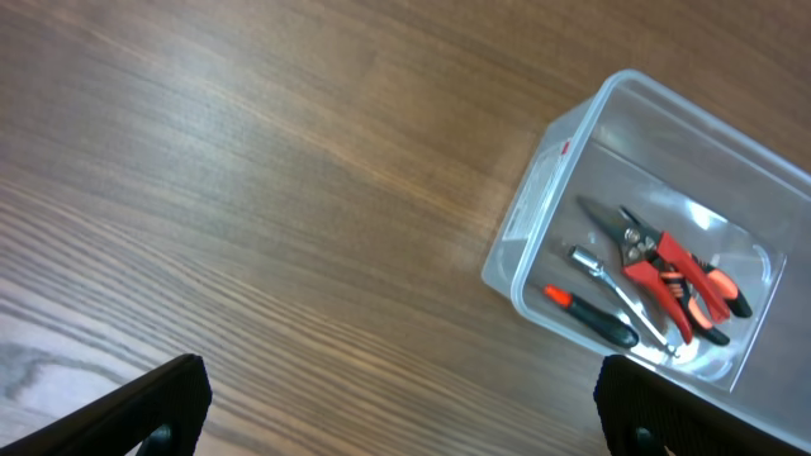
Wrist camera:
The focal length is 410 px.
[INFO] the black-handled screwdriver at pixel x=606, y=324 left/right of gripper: right
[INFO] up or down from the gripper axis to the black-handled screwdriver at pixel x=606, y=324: down
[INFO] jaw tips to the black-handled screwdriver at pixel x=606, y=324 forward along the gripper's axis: 9 inches
